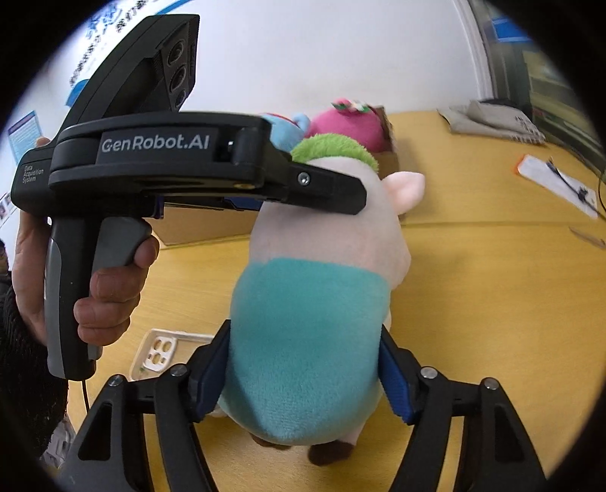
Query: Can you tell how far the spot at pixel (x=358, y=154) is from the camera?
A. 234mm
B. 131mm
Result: B. 131mm
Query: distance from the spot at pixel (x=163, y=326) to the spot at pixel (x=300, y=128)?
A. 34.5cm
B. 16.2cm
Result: A. 34.5cm
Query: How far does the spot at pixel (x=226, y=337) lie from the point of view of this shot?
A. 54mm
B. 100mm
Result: B. 100mm
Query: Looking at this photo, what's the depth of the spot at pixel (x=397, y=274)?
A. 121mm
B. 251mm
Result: A. 121mm
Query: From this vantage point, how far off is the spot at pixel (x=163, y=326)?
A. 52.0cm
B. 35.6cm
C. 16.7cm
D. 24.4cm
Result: D. 24.4cm
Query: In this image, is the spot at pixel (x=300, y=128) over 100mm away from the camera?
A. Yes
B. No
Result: A. Yes
